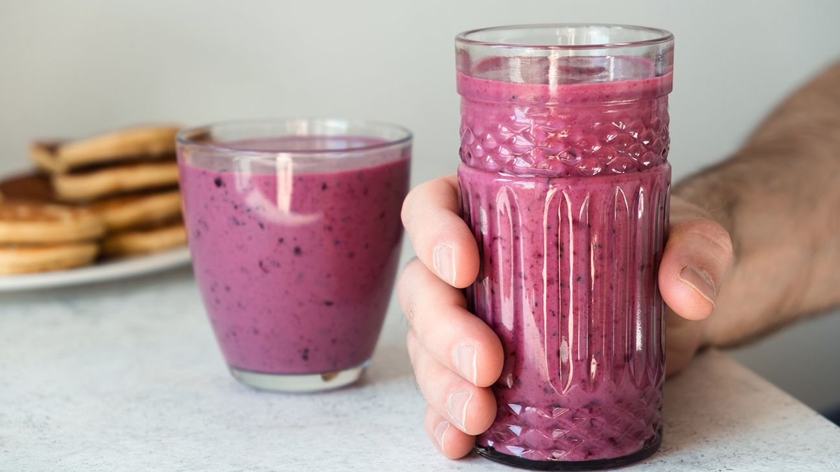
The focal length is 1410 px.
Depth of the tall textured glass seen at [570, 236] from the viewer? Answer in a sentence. The tall textured glass seen at [570, 236] sits 18.5 in from the camera.
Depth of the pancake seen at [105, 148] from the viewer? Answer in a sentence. The pancake seen at [105, 148] sits 33.0 in from the camera.
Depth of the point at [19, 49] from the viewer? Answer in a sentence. The point at [19, 49] sits 41.4 in from the camera.
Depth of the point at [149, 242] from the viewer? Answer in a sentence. The point at [149, 242] sits 32.0 in from the camera.
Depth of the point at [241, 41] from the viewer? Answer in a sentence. The point at [241, 41] sits 43.1 in from the camera.
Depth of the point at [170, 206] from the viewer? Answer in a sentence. The point at [170, 206] sits 32.9 in from the camera.
